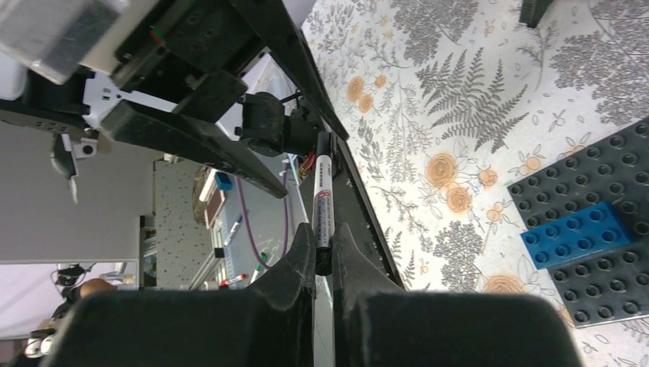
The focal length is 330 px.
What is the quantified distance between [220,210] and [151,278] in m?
1.682

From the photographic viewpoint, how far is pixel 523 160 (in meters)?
0.312

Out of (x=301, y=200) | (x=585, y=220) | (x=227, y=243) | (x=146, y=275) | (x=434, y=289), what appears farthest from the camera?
(x=146, y=275)

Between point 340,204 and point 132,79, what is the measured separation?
378mm

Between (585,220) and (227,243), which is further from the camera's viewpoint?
(227,243)

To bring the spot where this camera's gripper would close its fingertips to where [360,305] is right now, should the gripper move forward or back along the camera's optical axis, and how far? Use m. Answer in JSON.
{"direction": "back", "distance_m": 0.112}

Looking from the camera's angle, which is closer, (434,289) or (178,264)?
(434,289)

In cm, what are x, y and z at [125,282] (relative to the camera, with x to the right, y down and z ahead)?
(-142.3, 67.0, 230.3)

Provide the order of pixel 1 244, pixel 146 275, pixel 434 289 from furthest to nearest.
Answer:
pixel 146 275 > pixel 1 244 > pixel 434 289

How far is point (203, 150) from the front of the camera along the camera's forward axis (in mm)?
201

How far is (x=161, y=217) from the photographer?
2306 mm

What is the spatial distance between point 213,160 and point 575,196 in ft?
0.921

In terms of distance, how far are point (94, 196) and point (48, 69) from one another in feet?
8.241

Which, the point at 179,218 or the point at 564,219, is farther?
the point at 179,218

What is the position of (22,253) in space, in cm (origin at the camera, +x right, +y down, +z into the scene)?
(-174.5, 37.9, 187.3)

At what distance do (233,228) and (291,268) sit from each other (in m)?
0.780

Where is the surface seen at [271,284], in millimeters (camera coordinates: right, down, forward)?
(-13, 23, 79)

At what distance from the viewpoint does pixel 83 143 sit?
2.780ft

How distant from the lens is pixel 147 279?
2.220 meters

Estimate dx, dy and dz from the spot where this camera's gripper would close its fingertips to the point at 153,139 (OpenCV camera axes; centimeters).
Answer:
(-9.5, -4.5, 3.2)

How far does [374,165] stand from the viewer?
0.471 meters

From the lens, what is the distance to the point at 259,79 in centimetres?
82.3

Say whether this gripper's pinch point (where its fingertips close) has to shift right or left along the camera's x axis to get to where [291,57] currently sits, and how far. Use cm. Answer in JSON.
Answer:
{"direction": "left", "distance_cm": 2.0}

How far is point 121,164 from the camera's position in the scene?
92.12 inches

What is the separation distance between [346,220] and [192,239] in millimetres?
2063

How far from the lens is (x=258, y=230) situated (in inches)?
28.96

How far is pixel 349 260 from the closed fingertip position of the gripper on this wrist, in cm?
5.4
